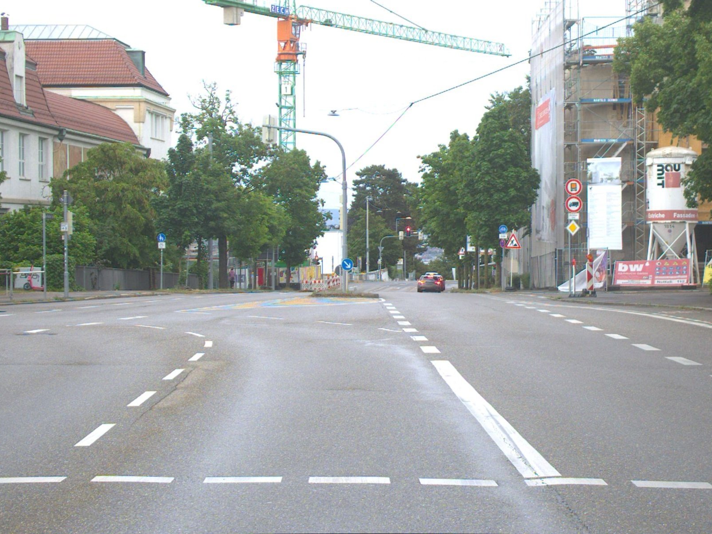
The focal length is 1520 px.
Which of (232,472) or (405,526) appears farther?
(232,472)

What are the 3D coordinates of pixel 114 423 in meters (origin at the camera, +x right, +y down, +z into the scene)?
(-2.09, 1.35, 13.21)

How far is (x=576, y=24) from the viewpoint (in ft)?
247

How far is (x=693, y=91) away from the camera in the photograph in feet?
152

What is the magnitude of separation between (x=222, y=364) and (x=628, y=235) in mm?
53963

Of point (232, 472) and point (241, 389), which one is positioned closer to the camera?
point (232, 472)

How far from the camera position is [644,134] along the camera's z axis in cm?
7580

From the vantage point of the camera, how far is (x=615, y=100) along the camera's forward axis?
7539cm

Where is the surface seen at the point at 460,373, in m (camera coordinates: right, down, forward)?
(1.28, 1.30, 18.64)

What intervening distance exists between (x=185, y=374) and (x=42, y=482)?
8480mm

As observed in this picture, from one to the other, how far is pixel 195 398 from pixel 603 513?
7.31 m

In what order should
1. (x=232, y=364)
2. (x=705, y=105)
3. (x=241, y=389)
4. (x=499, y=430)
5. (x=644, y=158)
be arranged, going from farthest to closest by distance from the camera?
(x=644, y=158) → (x=705, y=105) → (x=232, y=364) → (x=241, y=389) → (x=499, y=430)

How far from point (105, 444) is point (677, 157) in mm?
61417

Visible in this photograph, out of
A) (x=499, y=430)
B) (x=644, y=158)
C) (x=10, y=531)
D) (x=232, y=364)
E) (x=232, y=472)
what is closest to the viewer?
(x=10, y=531)

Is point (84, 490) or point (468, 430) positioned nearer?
point (84, 490)

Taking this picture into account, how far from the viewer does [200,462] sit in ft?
35.7

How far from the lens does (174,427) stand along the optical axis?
1282 centimetres

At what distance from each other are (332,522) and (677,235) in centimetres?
6444

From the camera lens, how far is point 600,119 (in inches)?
3050

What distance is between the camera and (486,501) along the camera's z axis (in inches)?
360

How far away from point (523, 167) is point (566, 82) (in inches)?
257

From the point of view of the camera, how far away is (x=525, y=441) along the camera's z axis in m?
12.0

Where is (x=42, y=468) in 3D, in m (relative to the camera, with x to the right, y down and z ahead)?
(-2.16, 1.38, 10.53)
